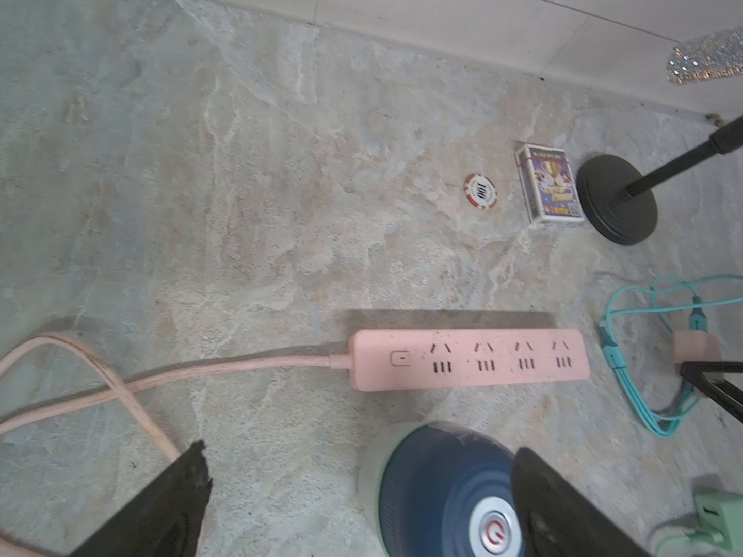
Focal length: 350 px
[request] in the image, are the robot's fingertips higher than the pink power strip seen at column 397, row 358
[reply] no
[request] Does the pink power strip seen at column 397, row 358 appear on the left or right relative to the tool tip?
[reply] right
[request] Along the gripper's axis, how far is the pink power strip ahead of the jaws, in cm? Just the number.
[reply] 14.1
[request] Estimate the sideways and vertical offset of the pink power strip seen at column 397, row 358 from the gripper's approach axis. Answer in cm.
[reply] right: 2.8 / down: 9.1
